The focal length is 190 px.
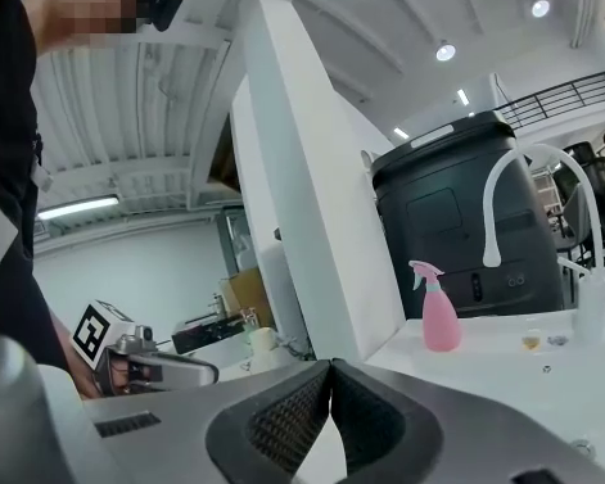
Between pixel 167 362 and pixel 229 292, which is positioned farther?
pixel 229 292

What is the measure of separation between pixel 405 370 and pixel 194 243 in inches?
153.19

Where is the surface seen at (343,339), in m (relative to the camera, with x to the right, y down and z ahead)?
(0.100, 0.249, 0.448)

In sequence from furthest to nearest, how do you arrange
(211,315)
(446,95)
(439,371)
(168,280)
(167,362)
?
1. (446,95)
2. (168,280)
3. (211,315)
4. (439,371)
5. (167,362)

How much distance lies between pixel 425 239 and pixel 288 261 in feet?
1.44

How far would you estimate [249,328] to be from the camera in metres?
0.82

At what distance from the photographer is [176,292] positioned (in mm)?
3144

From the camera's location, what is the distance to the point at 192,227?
3539 mm

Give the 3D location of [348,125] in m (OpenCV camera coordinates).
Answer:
(0.153, -0.421, 0.632)

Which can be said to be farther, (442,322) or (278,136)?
(278,136)

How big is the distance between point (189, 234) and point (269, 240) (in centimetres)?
280.5

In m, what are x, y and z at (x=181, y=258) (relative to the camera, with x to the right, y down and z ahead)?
(-2.201, 0.266, 3.323)

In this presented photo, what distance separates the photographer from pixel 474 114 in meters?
0.36

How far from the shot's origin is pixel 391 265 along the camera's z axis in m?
0.56

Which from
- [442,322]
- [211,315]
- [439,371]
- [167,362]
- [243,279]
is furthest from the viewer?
[211,315]

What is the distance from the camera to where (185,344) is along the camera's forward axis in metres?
1.12

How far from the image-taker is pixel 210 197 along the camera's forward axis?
3.24 m

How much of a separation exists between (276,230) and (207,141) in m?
1.64

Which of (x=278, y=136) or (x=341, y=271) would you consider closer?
(x=341, y=271)

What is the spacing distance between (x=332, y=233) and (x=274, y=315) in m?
1.07

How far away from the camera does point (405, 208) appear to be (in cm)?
57.9

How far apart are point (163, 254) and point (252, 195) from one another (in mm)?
2810

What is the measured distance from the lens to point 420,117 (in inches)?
178.63
